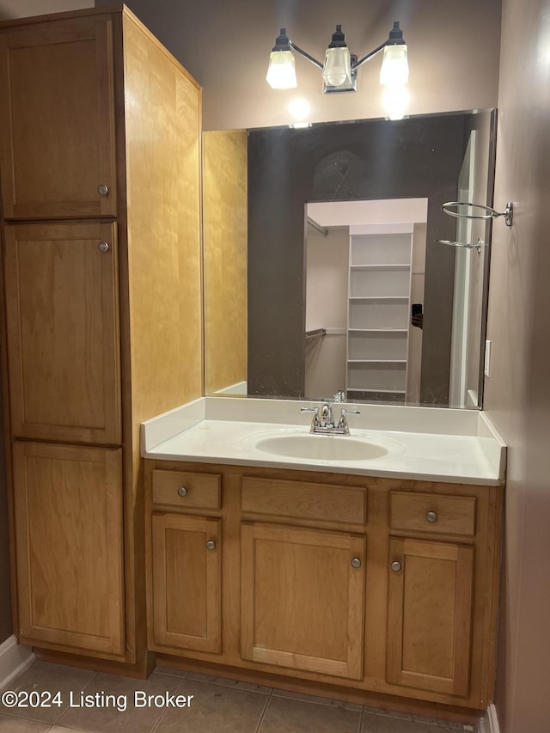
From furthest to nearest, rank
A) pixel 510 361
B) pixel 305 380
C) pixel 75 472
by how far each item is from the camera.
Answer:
pixel 305 380 > pixel 75 472 > pixel 510 361

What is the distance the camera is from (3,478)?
185 centimetres

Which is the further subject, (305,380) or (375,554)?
(305,380)

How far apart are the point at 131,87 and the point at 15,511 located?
1465 millimetres

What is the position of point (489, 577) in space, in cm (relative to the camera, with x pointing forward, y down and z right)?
(155, 62, 63)

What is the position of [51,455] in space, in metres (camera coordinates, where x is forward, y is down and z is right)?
(1.80, 0.30, -0.76)

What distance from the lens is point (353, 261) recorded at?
205 centimetres

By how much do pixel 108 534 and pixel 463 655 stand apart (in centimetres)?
117

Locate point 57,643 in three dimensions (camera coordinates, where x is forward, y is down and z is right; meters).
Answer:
(1.86, 0.97, -0.77)

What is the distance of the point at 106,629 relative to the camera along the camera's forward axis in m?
1.80

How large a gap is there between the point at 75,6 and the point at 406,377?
196 cm

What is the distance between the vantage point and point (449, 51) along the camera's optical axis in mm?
1913

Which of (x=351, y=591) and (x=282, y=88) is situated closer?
(x=351, y=591)

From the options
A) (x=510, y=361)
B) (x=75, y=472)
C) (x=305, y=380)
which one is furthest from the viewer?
(x=305, y=380)

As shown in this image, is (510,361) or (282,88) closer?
(510,361)

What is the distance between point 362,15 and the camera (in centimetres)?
197

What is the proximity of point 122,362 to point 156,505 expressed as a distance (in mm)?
509

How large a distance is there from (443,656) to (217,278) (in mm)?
1596

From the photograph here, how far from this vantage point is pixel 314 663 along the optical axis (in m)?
1.70

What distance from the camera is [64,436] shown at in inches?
69.9

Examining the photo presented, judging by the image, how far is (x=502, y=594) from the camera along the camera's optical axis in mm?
1489

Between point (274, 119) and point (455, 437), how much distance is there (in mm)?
1426

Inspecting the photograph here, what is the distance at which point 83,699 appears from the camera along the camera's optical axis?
5.84 feet
